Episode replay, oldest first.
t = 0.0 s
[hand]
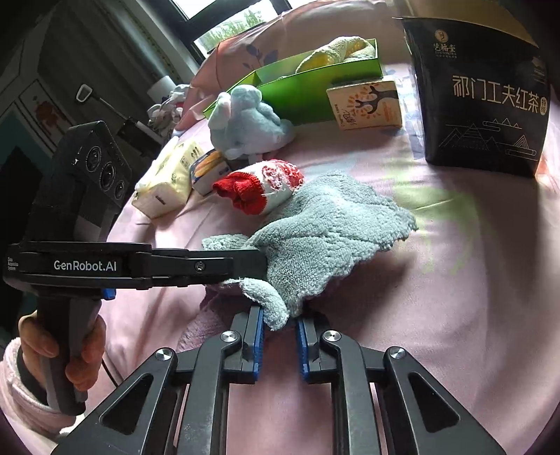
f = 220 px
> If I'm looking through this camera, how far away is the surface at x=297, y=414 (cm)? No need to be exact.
8
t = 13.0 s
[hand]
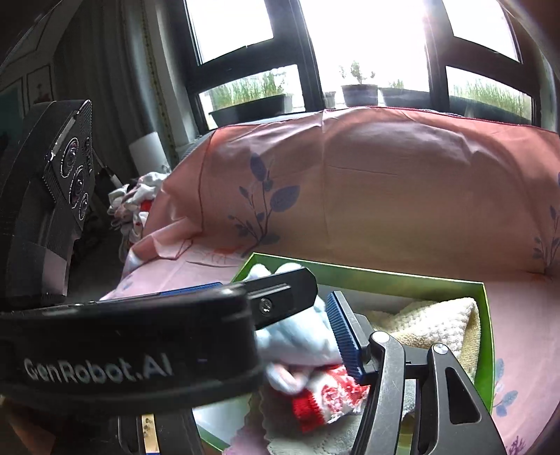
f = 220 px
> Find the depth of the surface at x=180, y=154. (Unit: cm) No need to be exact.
108
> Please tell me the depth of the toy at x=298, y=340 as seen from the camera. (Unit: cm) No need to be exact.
10
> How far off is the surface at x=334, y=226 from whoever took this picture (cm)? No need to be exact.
34
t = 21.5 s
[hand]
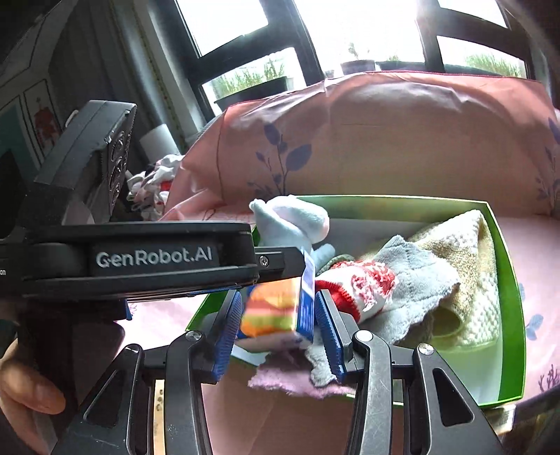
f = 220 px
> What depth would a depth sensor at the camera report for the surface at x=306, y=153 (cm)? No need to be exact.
37
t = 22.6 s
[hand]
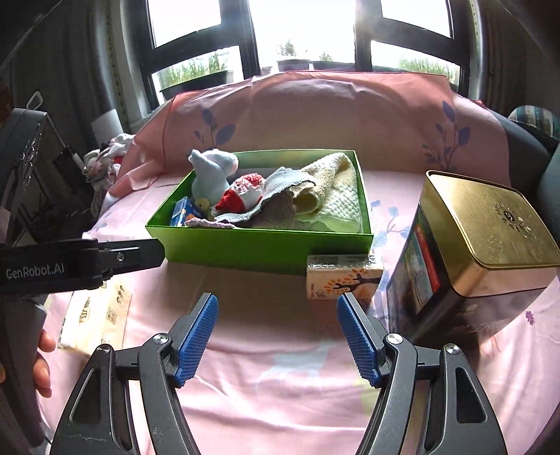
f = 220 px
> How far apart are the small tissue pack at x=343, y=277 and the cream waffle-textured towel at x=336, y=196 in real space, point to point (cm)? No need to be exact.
11
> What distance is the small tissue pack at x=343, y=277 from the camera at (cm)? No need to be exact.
19
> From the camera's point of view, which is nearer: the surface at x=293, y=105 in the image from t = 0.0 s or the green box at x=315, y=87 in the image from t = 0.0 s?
green box at x=315, y=87 in the image from t = 0.0 s
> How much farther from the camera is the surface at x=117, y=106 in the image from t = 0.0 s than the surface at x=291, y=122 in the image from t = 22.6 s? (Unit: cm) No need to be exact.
69
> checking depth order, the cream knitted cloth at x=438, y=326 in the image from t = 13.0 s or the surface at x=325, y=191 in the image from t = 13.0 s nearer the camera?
cream knitted cloth at x=438, y=326 in the image from t = 13.0 s
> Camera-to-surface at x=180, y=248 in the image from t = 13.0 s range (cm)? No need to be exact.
42
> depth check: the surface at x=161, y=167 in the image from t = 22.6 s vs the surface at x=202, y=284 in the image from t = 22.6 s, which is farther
surface at x=161, y=167 in the image from t = 22.6 s
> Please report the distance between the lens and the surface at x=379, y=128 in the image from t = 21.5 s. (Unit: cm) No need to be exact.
29
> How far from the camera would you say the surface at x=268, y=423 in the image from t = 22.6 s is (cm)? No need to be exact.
14
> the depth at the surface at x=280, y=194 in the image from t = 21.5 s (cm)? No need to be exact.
45
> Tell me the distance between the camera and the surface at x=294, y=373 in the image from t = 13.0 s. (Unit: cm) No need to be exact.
11
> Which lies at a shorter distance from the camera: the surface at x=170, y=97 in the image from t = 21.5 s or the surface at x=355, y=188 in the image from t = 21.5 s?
surface at x=355, y=188 in the image from t = 21.5 s
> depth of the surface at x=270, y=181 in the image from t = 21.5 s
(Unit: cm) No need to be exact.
44
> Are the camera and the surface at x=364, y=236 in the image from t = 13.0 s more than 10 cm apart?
yes
